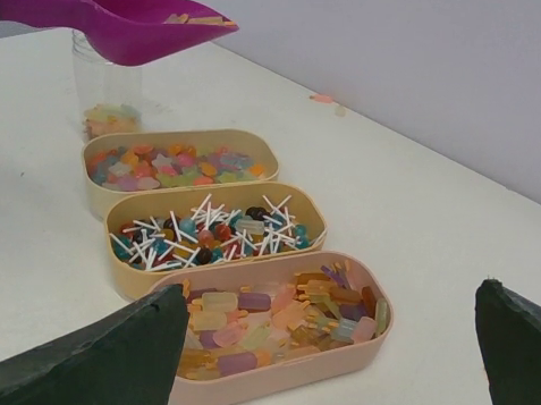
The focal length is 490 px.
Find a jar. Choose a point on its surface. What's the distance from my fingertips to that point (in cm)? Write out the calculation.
Where the fingertips would meet: at (329, 293), depth ≈ 14.9 cm
Jar: at (108, 82), depth ≈ 49.4 cm
Ahead = object depth − fingertip depth = 49.4 − 14.9 = 34.5 cm
Right of the fingertips ≈ -22.8 cm
Down from the fingertips ≈ -17.3 cm
Total distance = √(ahead² + right² + down²) = √(34.5² + (-22.8)² + (-17.3)²) = 44.8 cm
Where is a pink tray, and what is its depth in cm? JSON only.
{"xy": [194, 395], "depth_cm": 32.3}
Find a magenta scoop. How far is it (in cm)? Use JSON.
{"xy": [121, 19], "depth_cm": 32.2}
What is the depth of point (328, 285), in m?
0.422
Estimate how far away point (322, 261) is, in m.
0.431
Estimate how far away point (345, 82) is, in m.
0.741
